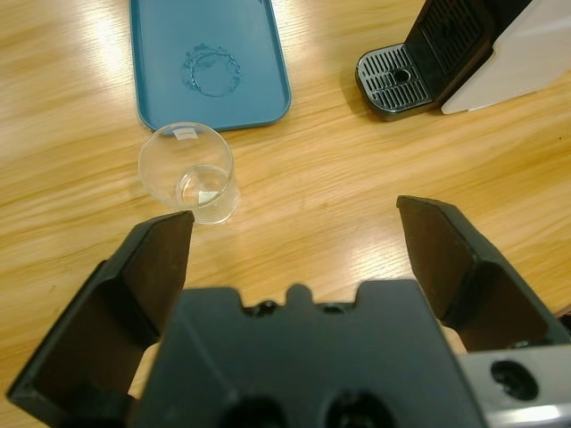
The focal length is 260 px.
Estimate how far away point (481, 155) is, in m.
0.332
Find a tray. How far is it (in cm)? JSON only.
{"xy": [210, 61], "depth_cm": 31.5}
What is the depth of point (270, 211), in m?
0.293
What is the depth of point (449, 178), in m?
0.321
